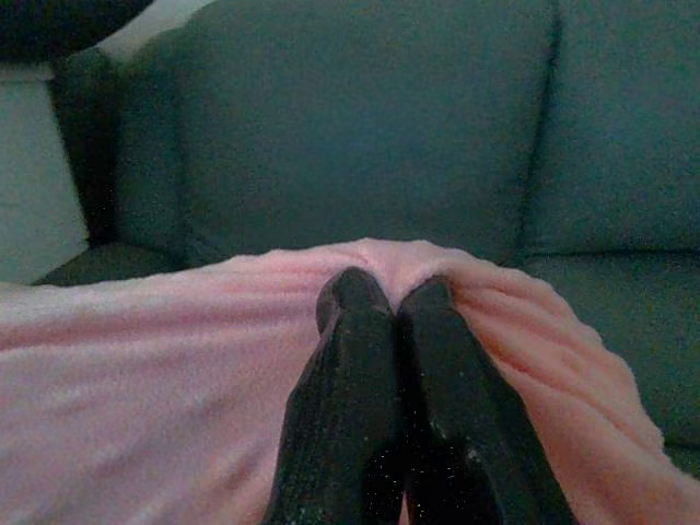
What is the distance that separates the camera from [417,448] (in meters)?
0.061

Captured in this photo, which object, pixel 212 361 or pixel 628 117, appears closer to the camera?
pixel 212 361

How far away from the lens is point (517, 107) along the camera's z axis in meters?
0.542

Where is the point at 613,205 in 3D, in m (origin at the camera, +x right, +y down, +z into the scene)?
(0.330, -0.066, 0.546)

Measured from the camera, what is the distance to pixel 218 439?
0.309 ft

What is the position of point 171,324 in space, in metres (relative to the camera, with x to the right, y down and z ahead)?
(-0.044, 0.016, 0.108)

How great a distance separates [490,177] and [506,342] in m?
0.494

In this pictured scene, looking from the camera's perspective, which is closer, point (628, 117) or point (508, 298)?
point (508, 298)

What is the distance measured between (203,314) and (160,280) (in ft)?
0.066

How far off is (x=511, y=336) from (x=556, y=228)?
0.524m

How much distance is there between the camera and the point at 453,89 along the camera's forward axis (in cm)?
52.9

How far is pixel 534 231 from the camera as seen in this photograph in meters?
0.586

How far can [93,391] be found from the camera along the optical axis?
100 mm

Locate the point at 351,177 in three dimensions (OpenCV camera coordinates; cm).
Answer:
(0.2, -10.0, 55.1)

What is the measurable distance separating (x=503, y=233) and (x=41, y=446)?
22.72 inches

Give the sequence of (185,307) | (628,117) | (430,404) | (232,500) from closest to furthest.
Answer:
(430,404)
(232,500)
(185,307)
(628,117)

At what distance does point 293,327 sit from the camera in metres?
0.108

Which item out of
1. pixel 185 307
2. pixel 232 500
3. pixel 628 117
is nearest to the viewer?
pixel 232 500

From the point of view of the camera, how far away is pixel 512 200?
0.581m

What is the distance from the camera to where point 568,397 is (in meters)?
0.100

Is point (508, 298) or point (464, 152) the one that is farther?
point (464, 152)

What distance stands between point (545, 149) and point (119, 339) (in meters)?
0.558
